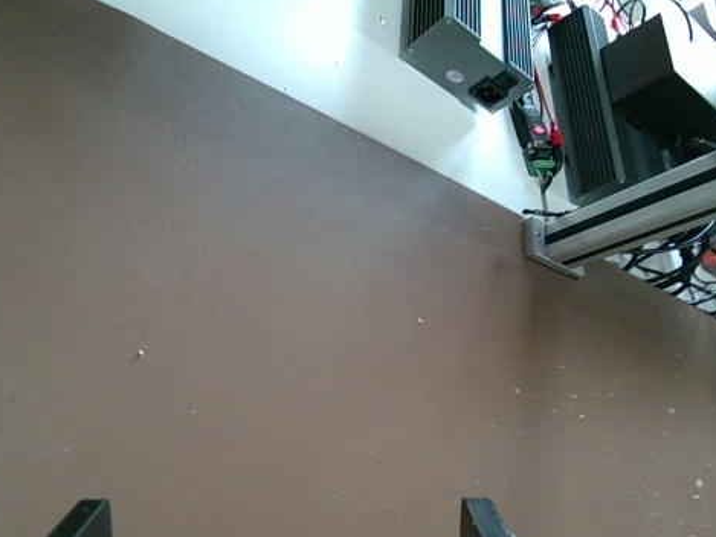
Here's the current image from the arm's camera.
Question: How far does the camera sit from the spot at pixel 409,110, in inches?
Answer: Close to 20.0in.

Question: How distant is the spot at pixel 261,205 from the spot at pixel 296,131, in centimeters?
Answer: Somewhere around 7.0cm.

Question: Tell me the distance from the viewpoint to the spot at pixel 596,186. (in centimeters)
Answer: 61.6cm or so.

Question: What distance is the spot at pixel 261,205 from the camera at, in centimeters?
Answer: Approximately 37.0cm.

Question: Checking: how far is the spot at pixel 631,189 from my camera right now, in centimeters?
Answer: Maybe 51.2cm.

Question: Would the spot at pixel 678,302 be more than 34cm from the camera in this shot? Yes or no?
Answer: yes

